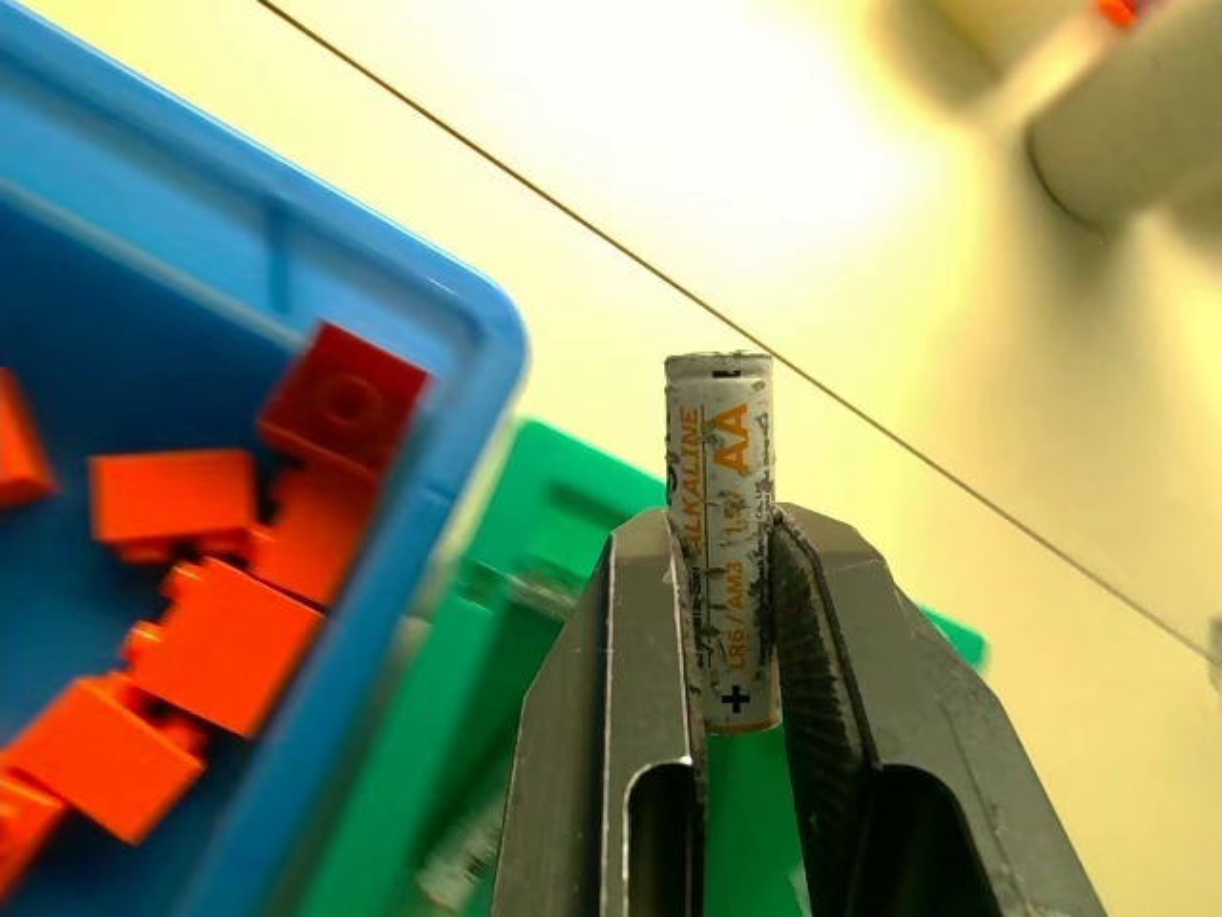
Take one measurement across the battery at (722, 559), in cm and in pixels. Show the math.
Actual size ≈ 4.6 cm
Edge pixels: (717, 353), (727, 731)
Apparent size = sqrt((727 - 717)^2 + (731 - 353)^2) = 378 px
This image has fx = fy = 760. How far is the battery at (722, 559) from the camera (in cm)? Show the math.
Distance = focal length * actual size / apparent size = 760 * 4.6 / 378 = 9.2 cm
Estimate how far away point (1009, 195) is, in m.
0.355
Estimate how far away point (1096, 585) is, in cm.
32.1
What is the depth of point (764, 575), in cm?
9.1
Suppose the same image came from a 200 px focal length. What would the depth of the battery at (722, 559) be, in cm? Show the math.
Distance = focal length * actual size / apparent size = 200 * 4.6 / 378 = 2.4 cm
